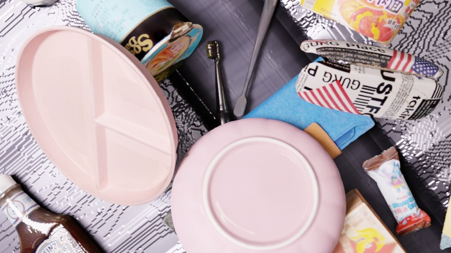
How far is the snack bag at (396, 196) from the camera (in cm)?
64.0
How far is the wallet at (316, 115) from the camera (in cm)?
64.0
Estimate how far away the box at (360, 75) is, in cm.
60.4
